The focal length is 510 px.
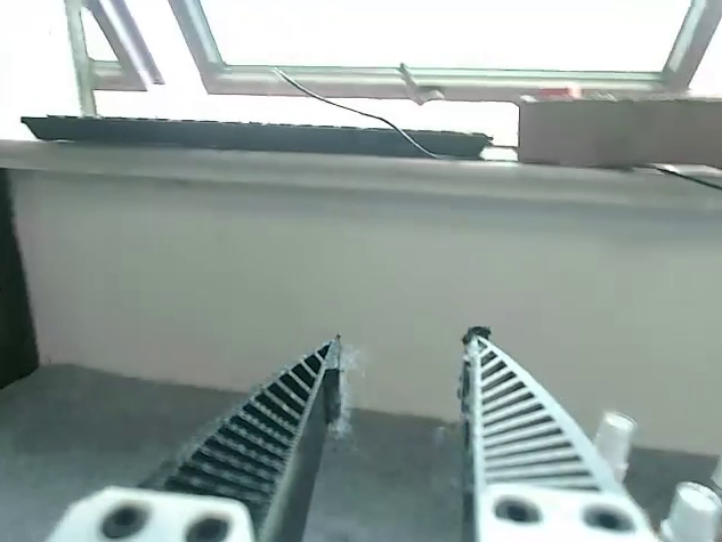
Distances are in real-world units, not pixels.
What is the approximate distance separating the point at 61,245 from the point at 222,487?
0.569m

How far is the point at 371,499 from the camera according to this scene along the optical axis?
1.326ft

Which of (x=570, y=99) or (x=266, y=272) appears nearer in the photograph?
(x=570, y=99)

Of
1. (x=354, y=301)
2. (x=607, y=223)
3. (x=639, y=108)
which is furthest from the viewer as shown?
(x=354, y=301)

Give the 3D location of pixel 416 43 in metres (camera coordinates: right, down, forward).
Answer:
(0.096, -0.390, 0.888)

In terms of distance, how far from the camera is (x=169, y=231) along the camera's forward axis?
21.13 inches

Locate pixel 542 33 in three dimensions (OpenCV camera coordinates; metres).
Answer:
(0.299, -0.391, 0.853)

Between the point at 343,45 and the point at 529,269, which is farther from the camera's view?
the point at 343,45

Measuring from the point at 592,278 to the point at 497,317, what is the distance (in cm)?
9.4

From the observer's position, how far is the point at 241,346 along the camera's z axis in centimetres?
56.8

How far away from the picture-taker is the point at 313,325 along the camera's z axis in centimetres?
54.6

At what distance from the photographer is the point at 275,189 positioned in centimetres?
50.5

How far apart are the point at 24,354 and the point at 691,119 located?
0.702m

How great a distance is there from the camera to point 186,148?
48.9cm

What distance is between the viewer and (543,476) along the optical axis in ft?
0.273

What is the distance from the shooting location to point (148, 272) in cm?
55.7

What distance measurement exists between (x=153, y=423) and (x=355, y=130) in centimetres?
33.3

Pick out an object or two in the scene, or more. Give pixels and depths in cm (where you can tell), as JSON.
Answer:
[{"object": "long black keyboard", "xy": [246, 131], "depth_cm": 47.4}, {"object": "bright window", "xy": [451, 19]}, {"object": "brown box", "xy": [617, 129], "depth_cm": 41.4}, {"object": "ledge", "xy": [222, 158], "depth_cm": 48.7}, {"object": "thin dark cable", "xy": [366, 114]}, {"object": "plain white wall", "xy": [280, 260], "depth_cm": 52.8}]
